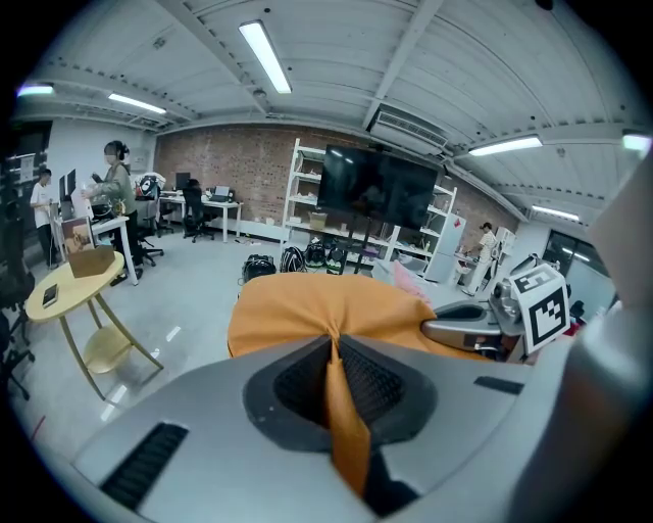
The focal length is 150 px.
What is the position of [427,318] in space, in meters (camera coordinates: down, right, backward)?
(0.081, 0.134, -0.186)

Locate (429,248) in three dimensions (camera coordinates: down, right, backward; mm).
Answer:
(-226, 2036, -2860)

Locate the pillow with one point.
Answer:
[336,313]

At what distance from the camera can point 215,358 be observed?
0.824 meters

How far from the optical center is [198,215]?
2.225 meters

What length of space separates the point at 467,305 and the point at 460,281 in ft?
14.547

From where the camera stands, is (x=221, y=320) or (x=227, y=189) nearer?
(x=221, y=320)

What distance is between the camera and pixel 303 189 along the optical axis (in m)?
2.897

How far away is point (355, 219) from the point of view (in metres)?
1.802

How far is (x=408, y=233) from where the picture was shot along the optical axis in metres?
3.120

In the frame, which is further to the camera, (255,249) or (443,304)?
(255,249)

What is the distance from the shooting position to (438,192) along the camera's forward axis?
2.566 m

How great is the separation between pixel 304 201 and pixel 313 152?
2.721ft

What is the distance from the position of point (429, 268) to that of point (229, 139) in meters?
5.033

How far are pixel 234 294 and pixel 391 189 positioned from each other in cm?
199.5

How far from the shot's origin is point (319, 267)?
2.485m

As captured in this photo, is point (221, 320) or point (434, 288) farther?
point (434, 288)

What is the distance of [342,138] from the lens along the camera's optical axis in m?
2.594
